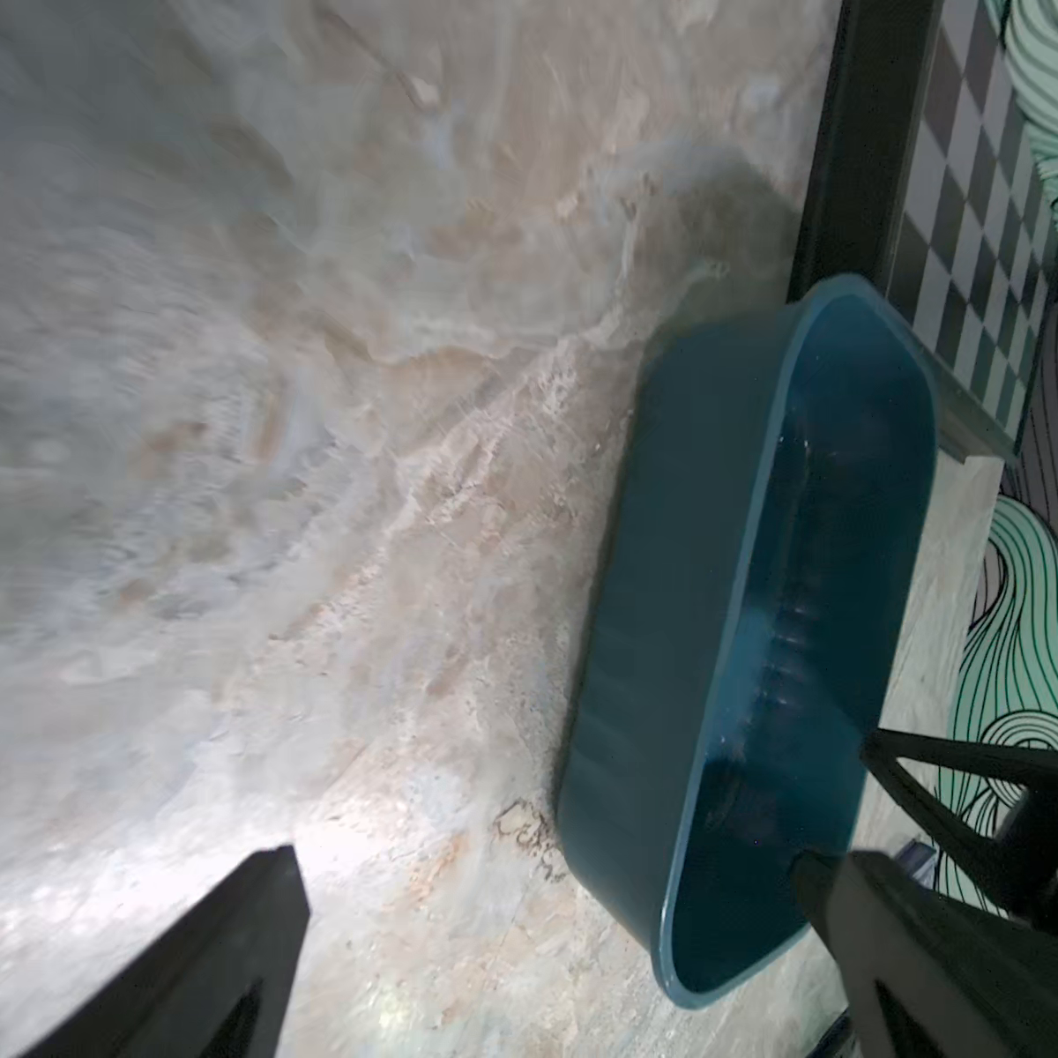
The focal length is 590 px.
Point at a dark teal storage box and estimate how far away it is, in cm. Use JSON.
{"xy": [804, 589], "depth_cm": 31.4}
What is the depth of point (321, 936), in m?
0.179
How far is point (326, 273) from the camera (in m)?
0.150
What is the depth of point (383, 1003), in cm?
19.8
